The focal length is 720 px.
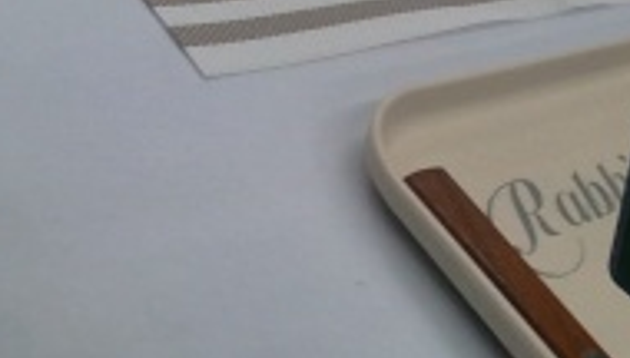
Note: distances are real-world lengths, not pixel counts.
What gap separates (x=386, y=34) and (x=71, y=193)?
0.144m

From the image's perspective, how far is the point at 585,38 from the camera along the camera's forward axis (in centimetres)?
32.4

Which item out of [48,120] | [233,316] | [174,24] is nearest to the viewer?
[233,316]

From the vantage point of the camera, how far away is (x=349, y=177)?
0.215 m

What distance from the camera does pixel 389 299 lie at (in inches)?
7.44

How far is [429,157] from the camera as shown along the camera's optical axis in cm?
22.8

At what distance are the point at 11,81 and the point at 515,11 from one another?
0.216 metres

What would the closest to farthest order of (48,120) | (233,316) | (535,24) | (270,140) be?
(233,316)
(48,120)
(270,140)
(535,24)

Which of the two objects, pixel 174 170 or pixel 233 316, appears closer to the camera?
pixel 233 316

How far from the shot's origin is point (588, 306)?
209mm

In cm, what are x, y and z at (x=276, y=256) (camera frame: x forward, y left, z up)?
(18.5, 1.0, -2.0)

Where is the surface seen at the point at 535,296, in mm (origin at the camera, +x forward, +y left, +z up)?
(187, -51, -28)

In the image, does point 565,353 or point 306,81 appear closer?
point 565,353

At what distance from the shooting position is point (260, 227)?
190mm

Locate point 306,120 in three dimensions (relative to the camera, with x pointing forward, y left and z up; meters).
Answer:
(0.226, 0.003, 0.018)

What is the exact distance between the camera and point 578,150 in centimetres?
25.8

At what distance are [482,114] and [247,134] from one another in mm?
85

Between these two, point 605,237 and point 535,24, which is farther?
point 535,24

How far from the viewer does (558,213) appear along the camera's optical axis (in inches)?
9.12

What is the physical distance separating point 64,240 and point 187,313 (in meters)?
0.034

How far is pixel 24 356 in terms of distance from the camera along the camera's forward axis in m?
0.145

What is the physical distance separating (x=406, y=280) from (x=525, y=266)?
2.9cm

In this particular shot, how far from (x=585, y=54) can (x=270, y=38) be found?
12.1 cm
